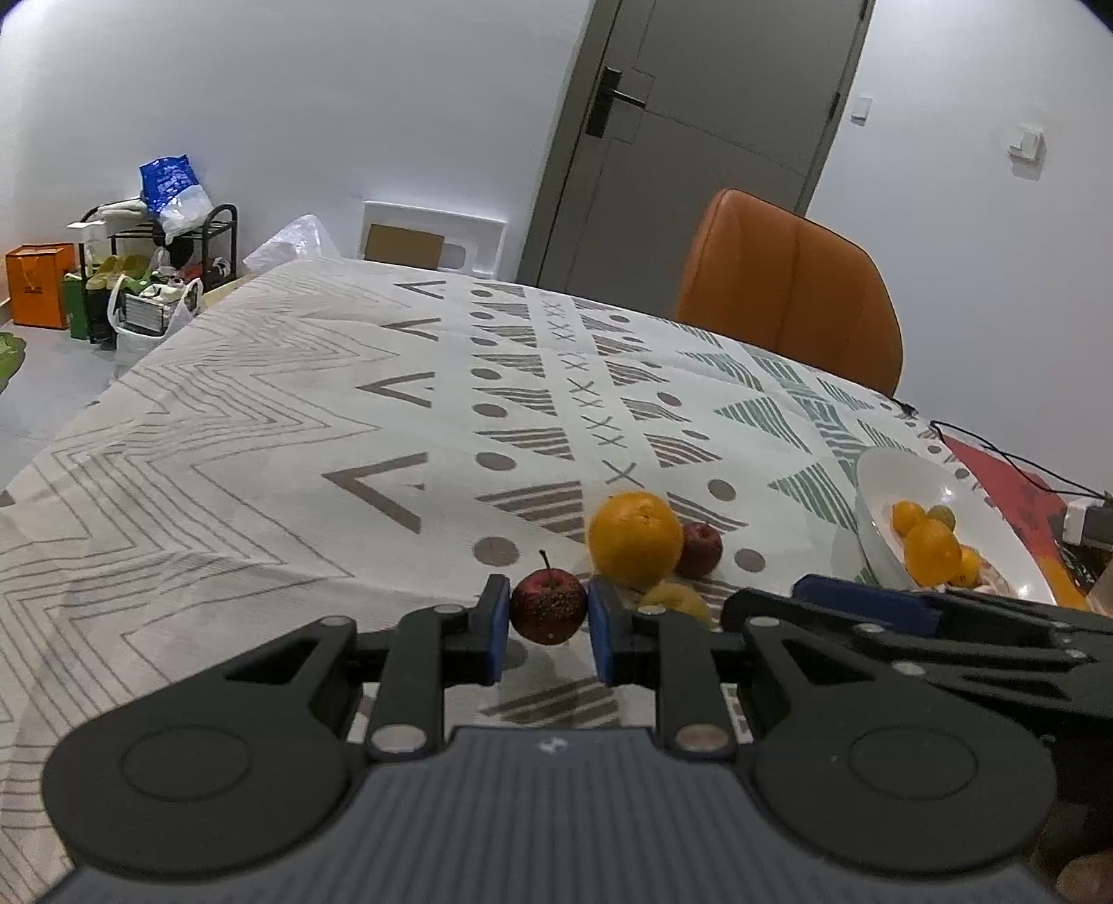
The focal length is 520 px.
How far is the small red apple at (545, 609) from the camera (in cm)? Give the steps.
Actual span ~ 2.1 cm
Edges: (526, 637), (571, 574)
Span in the image = sqrt((571 - 526)**2 + (637 - 574)**2) = 77 px
Distance from the camera = focal length * actual span / span in the image = 520 * 2.1 / 77 = 14.2 cm
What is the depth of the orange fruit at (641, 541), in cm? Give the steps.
Actual span ~ 3.8 cm
Edges: (593, 517), (678, 560)
Span in the image = sqrt((678 - 593)**2 + (560 - 517)**2) = 95 px
Distance from the camera = focal length * actual span / span in the image = 520 * 3.8 / 95 = 20.8 cm
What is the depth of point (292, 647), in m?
0.081
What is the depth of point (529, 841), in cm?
4.3
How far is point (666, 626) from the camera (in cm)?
9.6
